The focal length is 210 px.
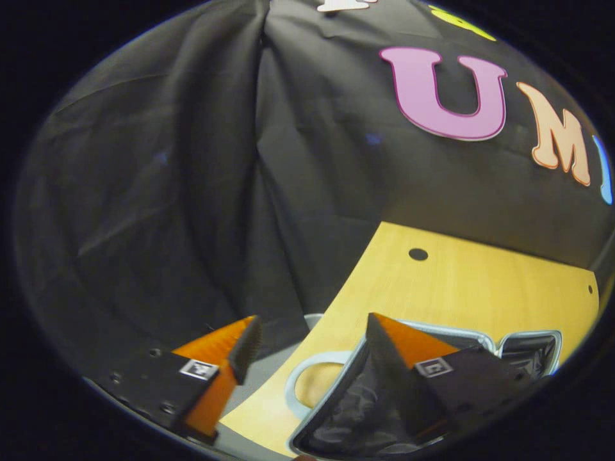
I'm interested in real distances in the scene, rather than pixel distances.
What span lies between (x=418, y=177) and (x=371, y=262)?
0.298 metres

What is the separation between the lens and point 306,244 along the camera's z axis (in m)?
0.791

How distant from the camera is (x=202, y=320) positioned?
600 mm

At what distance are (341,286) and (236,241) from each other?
1.658 feet

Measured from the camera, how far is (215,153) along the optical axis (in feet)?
1.566

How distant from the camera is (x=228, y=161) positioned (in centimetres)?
51.1

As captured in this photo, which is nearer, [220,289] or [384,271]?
[384,271]

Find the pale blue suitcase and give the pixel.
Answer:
(352, 410)

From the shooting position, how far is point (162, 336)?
480 mm

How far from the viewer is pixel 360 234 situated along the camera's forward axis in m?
0.702

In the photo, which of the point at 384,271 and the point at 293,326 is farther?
the point at 293,326

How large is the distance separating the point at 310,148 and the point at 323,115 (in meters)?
0.126

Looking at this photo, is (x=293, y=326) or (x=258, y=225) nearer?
(x=258, y=225)

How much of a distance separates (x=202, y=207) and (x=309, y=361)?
487 mm

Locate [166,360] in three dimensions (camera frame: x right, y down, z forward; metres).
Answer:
(-0.063, 0.064, 0.056)

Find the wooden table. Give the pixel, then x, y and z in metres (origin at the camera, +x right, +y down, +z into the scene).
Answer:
(448,288), at (0.322, 0.150, 0.373)

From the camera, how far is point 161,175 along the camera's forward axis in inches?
15.14

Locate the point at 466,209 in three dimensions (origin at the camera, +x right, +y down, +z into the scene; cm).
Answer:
(45.6, -7.3, 45.7)

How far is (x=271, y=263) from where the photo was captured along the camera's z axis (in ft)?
2.460
